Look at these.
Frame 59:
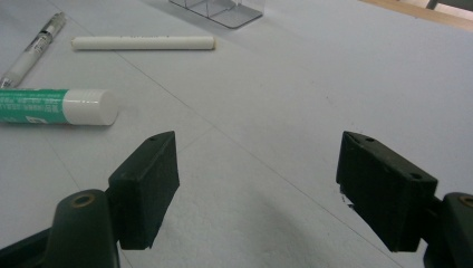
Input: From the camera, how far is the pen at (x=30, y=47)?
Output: Approximately 238 millimetres.
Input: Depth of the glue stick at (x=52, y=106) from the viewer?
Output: Approximately 161 millimetres.
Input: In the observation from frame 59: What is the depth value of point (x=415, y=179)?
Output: Approximately 67 millimetres.
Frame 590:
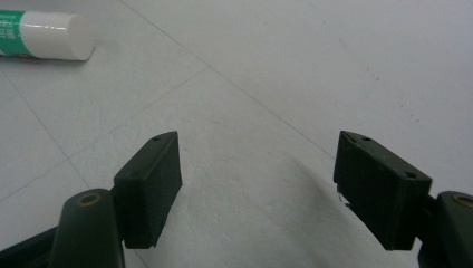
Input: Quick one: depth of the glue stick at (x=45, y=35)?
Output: Approximately 131 millimetres.
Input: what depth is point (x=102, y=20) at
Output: Approximately 173 millimetres.
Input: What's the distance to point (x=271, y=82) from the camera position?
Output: Approximately 148 millimetres.
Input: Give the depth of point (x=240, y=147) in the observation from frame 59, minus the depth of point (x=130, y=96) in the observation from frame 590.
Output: 30 millimetres.
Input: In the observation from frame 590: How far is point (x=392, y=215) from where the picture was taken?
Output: Approximately 67 millimetres.
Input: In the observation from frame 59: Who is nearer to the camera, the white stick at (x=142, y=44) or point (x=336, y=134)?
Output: Point (x=336, y=134).
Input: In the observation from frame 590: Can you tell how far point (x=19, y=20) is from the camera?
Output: Approximately 129 millimetres.
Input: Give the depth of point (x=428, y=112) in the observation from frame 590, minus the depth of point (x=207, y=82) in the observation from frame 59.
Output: -71 millimetres.
